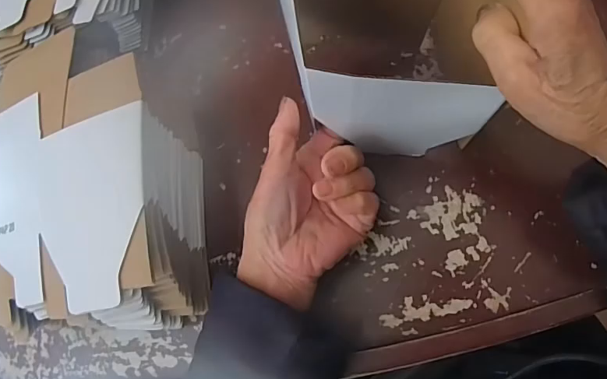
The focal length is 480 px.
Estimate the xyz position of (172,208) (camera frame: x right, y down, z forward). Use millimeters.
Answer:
(-102, 15, 360)

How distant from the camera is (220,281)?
0.33m

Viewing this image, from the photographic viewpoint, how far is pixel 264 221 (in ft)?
1.04

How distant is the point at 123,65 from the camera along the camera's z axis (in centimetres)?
36.3

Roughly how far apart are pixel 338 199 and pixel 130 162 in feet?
0.50

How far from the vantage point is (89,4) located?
396mm

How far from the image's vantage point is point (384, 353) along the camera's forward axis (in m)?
0.35

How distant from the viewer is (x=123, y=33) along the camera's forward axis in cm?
43.8

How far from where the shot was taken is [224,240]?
1.346 ft

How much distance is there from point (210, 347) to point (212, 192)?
14.1cm

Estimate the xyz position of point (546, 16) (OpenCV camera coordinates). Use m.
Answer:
(0.102, -0.075, 0.178)

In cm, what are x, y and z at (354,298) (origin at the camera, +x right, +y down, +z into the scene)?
(3.8, 8.5, 36.9)

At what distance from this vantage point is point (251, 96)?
1.391ft

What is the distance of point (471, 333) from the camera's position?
332 mm

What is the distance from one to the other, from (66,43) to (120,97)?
113 mm
